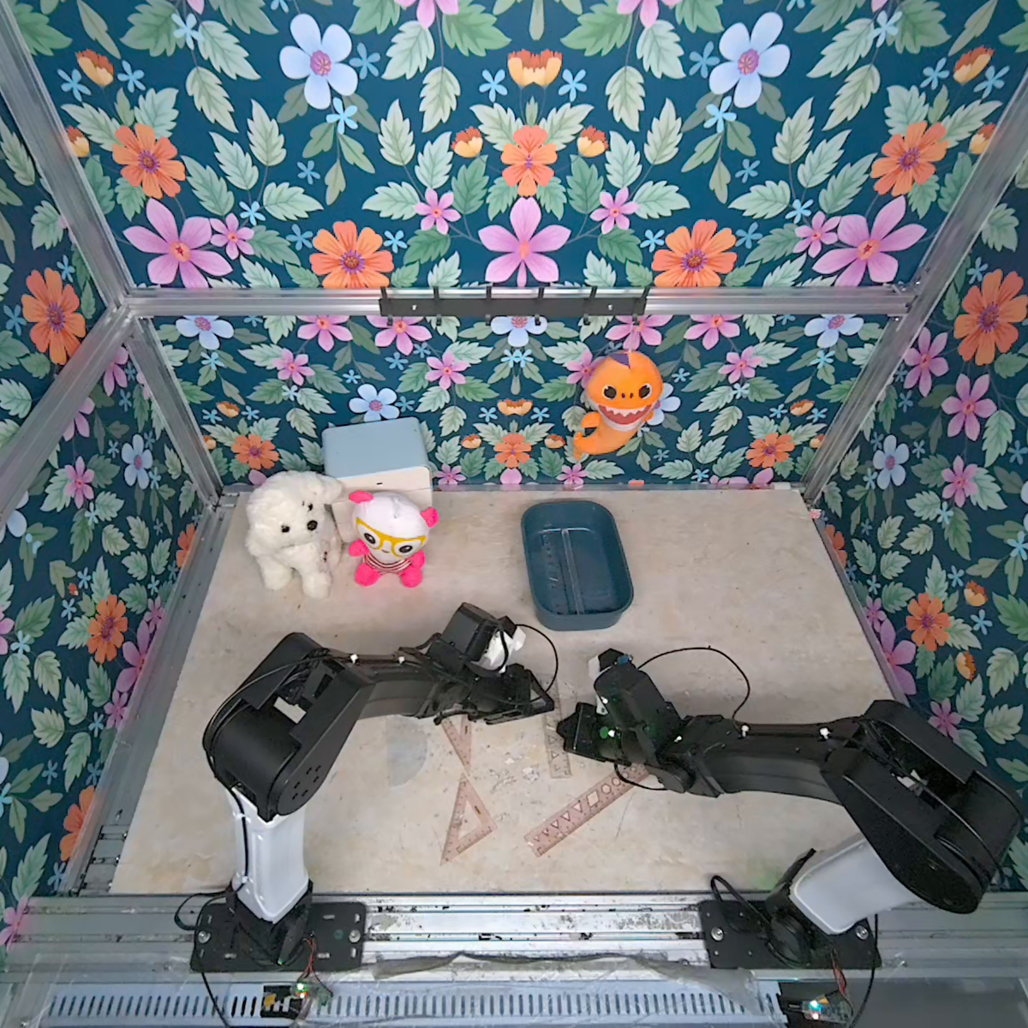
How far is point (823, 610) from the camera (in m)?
1.063
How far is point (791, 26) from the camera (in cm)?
70.7
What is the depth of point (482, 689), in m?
0.827
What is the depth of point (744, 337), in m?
1.021
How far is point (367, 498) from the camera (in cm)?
97.4
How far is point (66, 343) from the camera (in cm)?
85.3
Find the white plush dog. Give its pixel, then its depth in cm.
(290, 531), 95.1 cm
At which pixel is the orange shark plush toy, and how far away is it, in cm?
(623, 390), 99.0 cm
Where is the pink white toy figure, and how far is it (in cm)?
(391, 531), 96.0 cm
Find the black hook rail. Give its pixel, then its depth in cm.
(393, 302), 93.7 cm
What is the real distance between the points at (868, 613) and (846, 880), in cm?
66.1
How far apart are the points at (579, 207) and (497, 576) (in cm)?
58.2
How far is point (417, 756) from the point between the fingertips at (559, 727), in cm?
21.0
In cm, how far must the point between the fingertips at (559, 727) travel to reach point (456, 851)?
22.2
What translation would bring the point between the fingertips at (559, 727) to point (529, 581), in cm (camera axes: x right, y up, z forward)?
-3.5, 20.8, 10.3
